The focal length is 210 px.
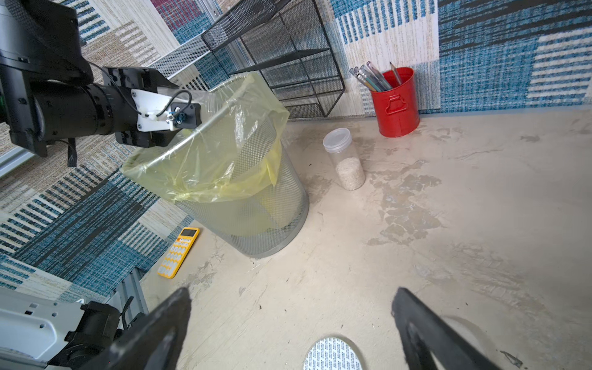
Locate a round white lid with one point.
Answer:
(333,353)

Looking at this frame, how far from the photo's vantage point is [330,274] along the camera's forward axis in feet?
1.181

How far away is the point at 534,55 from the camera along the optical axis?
36.3 centimetres

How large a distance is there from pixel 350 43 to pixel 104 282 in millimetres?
965

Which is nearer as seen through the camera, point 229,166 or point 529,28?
point 229,166

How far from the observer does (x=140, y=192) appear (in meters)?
0.669

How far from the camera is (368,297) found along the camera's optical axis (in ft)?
1.015

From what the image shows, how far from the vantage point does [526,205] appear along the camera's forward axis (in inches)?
11.48

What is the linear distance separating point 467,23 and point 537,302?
1.421ft

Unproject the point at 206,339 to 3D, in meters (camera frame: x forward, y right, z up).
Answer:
(0.391, -0.162, -0.275)

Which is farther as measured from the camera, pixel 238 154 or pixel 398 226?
pixel 398 226

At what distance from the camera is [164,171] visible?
0.905 ft

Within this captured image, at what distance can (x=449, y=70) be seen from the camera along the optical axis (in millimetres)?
449

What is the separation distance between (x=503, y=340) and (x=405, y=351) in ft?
0.798

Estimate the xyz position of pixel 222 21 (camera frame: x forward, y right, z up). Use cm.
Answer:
(61.5, -20.8, 44.6)

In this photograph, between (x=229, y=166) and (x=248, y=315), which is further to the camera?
(x=248, y=315)

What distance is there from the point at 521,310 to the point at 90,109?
526 millimetres

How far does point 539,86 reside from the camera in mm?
384
